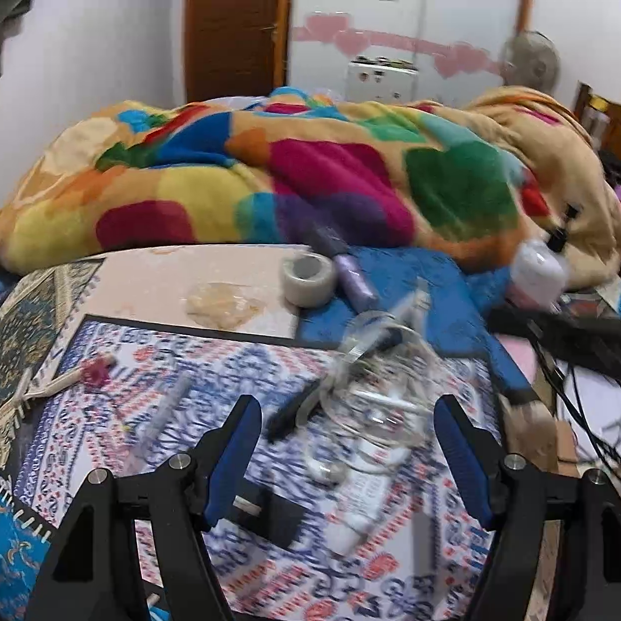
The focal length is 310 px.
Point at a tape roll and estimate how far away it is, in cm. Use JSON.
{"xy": [309, 279], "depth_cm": 20.3}
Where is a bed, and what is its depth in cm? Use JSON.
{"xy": [222, 187], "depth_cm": 30.0}
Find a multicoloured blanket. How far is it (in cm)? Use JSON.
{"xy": [268, 190], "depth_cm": 30.6}
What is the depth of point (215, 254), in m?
0.249
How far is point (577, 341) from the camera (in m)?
0.084
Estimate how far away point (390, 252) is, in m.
0.270
